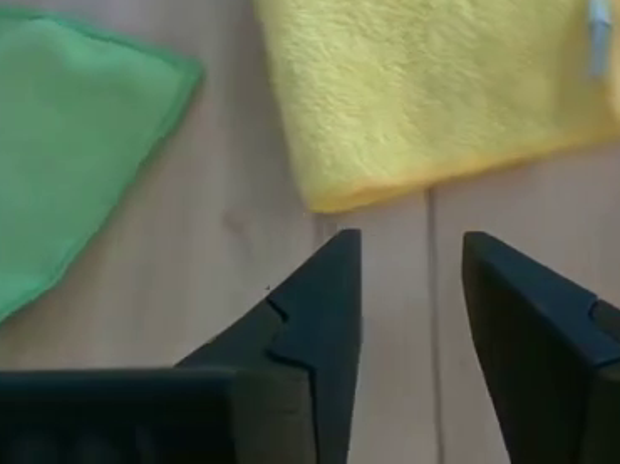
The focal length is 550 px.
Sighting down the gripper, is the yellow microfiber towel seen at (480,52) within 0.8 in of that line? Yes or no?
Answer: no
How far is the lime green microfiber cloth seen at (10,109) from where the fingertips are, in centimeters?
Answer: 20.9 cm
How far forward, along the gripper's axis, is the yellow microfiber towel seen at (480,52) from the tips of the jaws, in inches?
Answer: 4.8 in
